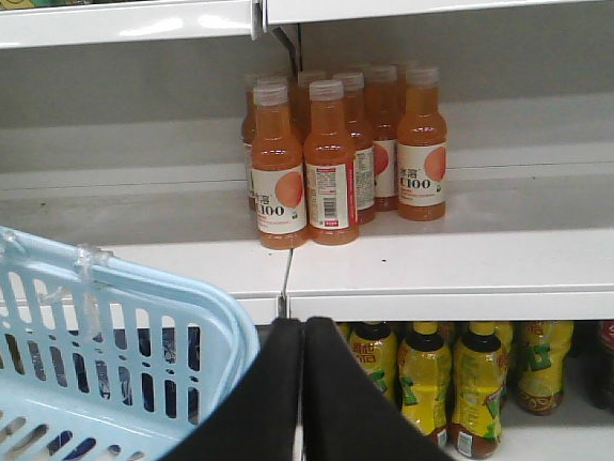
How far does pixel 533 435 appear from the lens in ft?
2.425

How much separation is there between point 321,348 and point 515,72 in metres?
0.790

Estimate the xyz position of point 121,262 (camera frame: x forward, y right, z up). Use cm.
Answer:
(30.6, -10.8, -1.9)

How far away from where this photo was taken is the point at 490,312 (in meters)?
0.547

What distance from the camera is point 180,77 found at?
817 millimetres

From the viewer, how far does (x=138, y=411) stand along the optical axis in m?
0.391

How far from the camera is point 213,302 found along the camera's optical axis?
0.289 metres

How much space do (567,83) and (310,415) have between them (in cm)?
82.5

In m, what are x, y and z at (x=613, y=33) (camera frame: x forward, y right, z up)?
(0.750, 0.433, 0.278)

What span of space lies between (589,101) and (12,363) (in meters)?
0.805

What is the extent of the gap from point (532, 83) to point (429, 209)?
267mm

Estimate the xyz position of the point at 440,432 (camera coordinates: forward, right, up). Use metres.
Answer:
(0.709, 0.176, -0.268)

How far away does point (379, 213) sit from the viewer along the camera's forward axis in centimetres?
74.4

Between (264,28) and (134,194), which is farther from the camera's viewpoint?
(134,194)

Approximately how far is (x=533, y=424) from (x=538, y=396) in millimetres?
41

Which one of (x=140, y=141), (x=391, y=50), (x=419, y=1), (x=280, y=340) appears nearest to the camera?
(x=280, y=340)

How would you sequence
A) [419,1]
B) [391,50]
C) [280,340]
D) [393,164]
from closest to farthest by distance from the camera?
[280,340], [419,1], [393,164], [391,50]

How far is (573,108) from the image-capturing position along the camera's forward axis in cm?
79.5

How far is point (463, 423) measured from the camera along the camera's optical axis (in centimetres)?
69.4

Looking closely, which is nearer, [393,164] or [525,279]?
[525,279]

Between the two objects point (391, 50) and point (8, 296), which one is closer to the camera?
point (8, 296)

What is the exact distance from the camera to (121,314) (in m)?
0.332

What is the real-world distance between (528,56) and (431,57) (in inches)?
5.38
